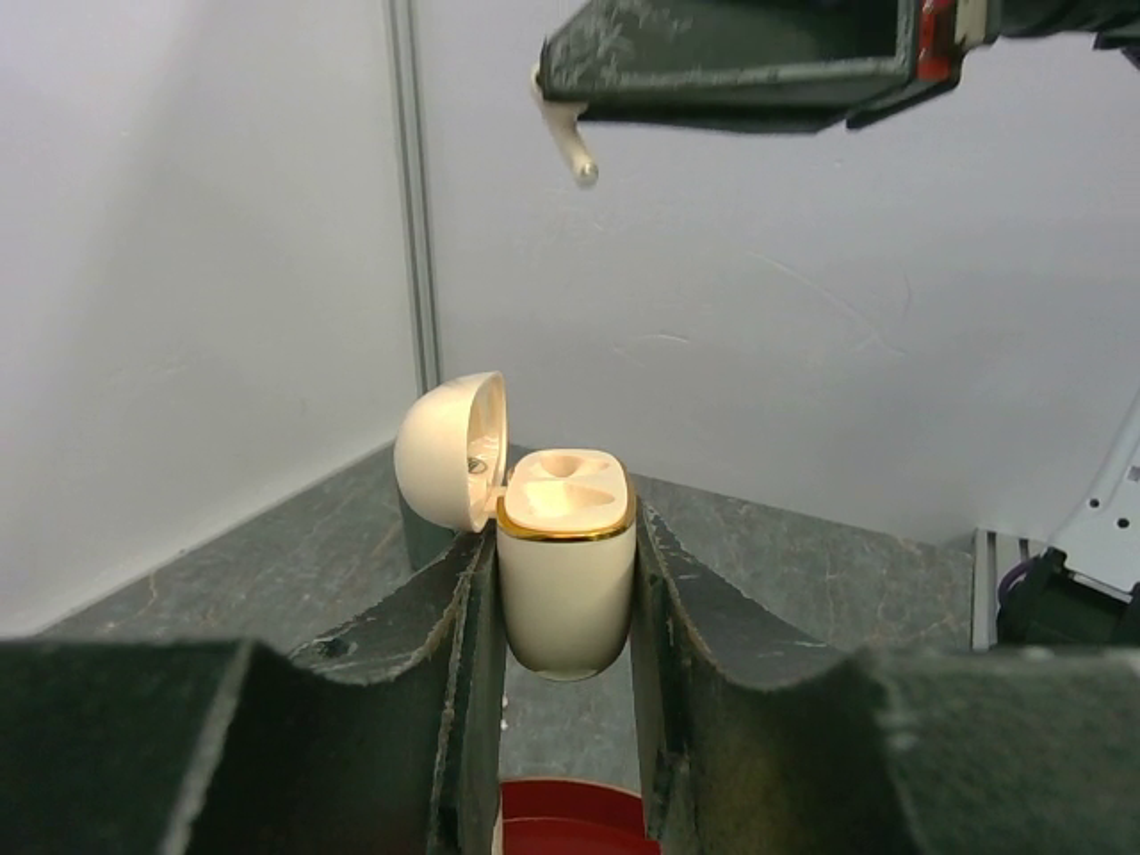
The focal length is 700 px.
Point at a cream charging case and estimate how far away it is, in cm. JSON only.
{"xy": [563, 515], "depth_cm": 10.9}
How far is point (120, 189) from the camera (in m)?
0.611
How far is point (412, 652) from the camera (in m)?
0.073
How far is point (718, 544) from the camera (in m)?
0.721
